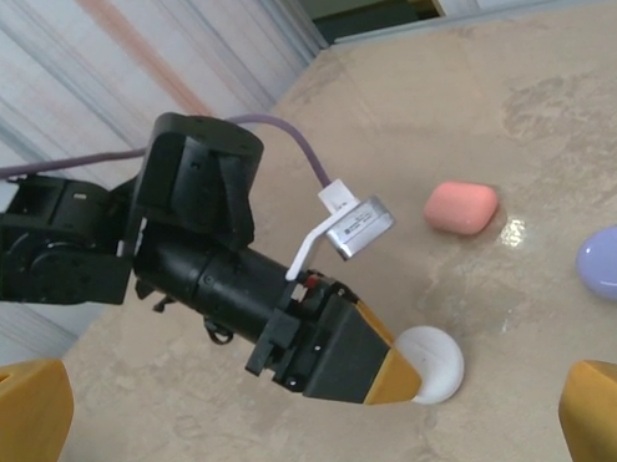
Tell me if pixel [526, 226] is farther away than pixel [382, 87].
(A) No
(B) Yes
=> A
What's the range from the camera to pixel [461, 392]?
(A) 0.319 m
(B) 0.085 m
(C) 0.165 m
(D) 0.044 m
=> A
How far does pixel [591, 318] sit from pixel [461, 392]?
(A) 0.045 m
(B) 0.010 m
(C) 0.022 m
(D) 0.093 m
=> D
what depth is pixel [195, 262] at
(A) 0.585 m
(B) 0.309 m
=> B
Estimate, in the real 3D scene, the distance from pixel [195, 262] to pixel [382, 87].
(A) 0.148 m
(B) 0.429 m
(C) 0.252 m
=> B
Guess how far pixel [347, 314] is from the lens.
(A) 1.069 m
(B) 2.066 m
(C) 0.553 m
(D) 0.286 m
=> D
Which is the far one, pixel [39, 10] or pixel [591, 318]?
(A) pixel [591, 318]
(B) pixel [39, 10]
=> B
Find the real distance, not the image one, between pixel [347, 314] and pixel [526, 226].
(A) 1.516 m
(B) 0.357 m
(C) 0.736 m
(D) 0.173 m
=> D
